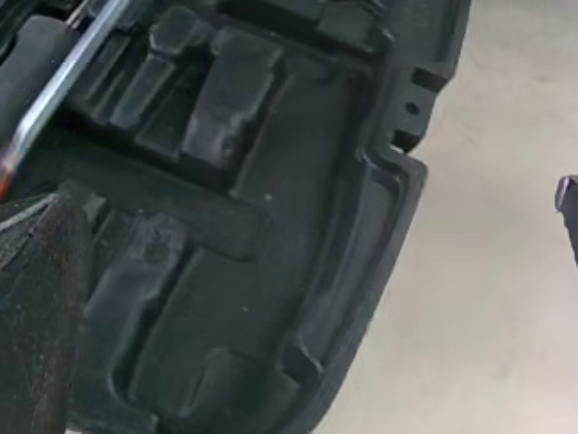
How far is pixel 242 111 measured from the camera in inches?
8.19

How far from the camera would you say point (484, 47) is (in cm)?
26.6

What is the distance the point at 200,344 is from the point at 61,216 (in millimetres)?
99

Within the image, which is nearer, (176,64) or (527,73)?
(176,64)

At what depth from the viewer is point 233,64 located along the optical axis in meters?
0.21

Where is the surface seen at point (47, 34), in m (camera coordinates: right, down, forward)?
(-0.070, -0.053, 0.196)

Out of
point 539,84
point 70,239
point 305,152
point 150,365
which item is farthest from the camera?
point 539,84

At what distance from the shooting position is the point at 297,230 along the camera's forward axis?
0.20m

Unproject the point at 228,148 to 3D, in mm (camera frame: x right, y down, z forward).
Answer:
(-18, -20, 202)

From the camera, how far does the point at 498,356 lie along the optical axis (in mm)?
207

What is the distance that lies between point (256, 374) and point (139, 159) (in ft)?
0.24

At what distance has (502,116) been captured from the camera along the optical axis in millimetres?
251

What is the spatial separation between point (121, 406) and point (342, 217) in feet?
0.27

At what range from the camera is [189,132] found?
201mm

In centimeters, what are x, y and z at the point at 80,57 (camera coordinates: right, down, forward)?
(-6.0, -4.6, 19.7)

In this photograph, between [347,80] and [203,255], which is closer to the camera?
[203,255]

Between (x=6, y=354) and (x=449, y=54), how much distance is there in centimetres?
19.6

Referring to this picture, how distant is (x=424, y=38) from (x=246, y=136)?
0.08m

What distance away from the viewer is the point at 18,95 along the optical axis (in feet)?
0.61

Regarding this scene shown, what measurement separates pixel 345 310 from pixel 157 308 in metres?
0.05

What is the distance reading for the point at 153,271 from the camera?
18.2cm

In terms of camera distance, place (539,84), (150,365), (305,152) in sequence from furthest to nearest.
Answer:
(539,84) > (305,152) > (150,365)

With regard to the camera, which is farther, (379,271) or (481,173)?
(481,173)
